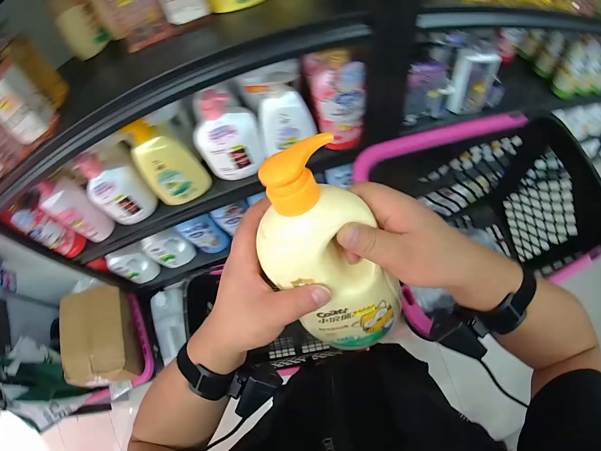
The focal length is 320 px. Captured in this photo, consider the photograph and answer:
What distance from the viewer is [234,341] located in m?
0.268

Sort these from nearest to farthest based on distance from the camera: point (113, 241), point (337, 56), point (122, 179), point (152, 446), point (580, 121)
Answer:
point (152, 446) < point (337, 56) < point (122, 179) < point (113, 241) < point (580, 121)

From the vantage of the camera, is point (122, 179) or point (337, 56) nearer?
point (337, 56)

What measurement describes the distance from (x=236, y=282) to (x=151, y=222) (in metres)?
0.568

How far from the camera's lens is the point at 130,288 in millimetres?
975

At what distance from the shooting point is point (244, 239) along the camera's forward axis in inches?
10.45

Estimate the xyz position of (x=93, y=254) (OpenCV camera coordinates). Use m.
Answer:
(-0.568, 0.073, 0.734)

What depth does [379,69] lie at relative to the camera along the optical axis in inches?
19.87

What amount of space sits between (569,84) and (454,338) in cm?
89.5

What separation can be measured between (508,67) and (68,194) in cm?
122.9

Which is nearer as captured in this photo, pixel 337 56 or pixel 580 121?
pixel 337 56

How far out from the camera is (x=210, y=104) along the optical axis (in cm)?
50.0

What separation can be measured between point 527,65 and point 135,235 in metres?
1.235

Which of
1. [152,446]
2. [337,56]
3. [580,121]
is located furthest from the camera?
[580,121]

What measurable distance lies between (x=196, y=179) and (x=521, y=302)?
0.621m

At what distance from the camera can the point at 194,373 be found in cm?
27.8

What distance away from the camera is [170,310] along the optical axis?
0.997 metres

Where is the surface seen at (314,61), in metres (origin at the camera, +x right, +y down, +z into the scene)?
(0.018, -0.309, 0.544)

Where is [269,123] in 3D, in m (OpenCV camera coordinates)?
(-0.061, -0.190, 0.578)

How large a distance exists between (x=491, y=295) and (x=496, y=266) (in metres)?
0.025

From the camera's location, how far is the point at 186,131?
0.647 metres

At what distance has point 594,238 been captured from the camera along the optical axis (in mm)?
506
